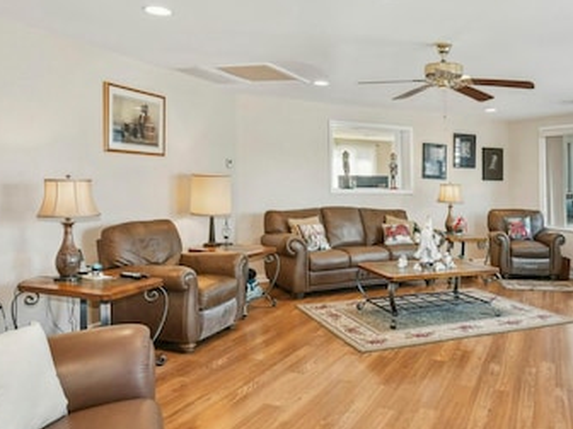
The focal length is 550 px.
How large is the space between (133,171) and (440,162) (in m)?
4.38

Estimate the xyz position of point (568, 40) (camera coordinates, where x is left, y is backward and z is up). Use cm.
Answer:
(-199, -375, 123)

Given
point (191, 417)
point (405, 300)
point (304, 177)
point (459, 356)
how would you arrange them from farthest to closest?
1. point (304, 177)
2. point (405, 300)
3. point (459, 356)
4. point (191, 417)

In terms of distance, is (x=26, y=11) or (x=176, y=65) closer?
(x=26, y=11)

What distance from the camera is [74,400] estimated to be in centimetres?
191

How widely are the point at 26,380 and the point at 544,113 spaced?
7081 mm

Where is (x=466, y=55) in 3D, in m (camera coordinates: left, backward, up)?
(-1.42, -4.27, 1.25)

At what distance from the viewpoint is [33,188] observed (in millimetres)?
4157

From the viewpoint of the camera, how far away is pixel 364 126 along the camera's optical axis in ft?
23.8

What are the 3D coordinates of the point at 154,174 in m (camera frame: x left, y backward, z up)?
(1.18, -5.27, 0.35)

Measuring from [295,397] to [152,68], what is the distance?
3.39 metres

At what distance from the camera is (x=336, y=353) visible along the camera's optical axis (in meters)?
3.91

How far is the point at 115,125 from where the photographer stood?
4842 mm

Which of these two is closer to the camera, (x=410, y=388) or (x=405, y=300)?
(x=410, y=388)

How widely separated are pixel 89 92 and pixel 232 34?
1.31 metres

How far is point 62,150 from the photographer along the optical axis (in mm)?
4382

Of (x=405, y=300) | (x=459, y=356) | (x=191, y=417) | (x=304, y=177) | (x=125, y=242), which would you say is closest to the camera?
(x=191, y=417)

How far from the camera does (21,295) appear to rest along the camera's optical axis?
406 cm

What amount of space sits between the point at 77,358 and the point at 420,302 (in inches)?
158

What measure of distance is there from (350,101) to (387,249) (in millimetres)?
1858

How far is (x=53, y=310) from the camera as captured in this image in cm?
436

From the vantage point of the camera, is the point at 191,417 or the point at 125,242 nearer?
the point at 191,417

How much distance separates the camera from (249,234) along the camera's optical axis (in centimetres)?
658
